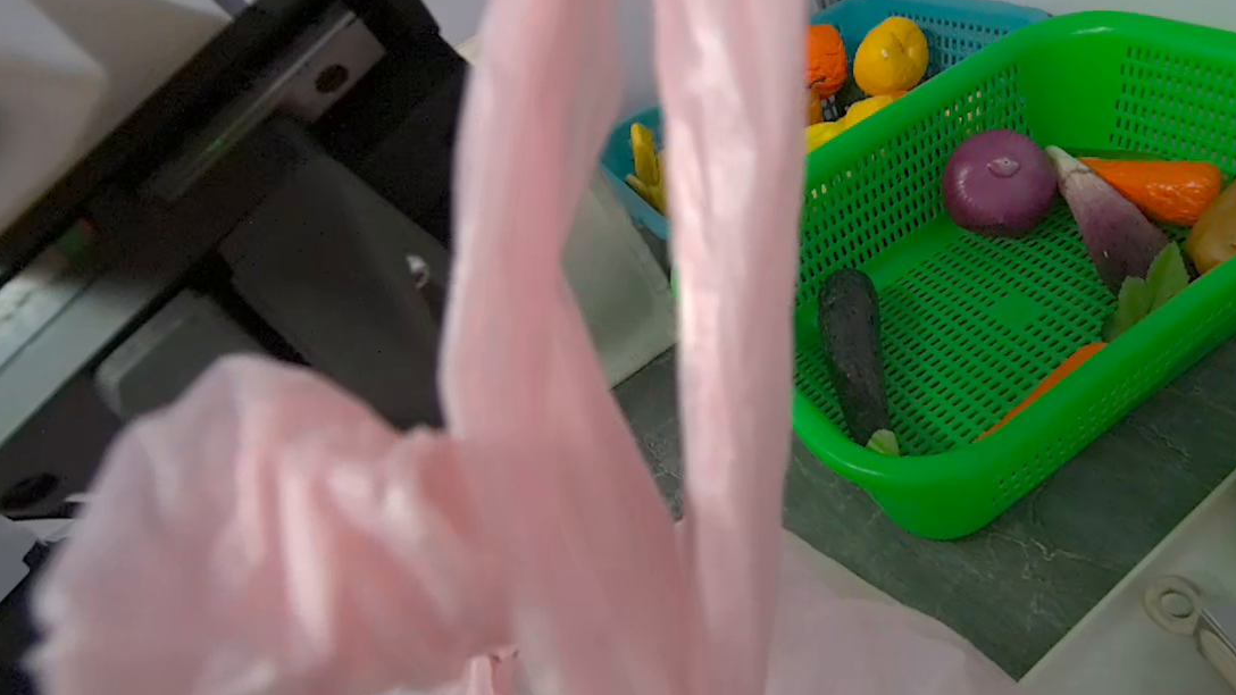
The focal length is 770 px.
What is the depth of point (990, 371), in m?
0.466
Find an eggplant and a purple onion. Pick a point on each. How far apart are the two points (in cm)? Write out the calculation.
Eggplant: pixel (850, 317), depth: about 48.3 cm
Purple onion: pixel (1001, 184), depth: about 51.5 cm
Gap across the image: about 13.6 cm
Depth gap = 51.5 - 48.3 = 3.2 cm
Straight-line distance = sqrt(gap across the image^2 + depth gap^2) = sqrt(13.6^2 + 3.2^2) = 14.0 cm
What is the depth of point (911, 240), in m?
0.570
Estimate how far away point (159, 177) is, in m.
0.118
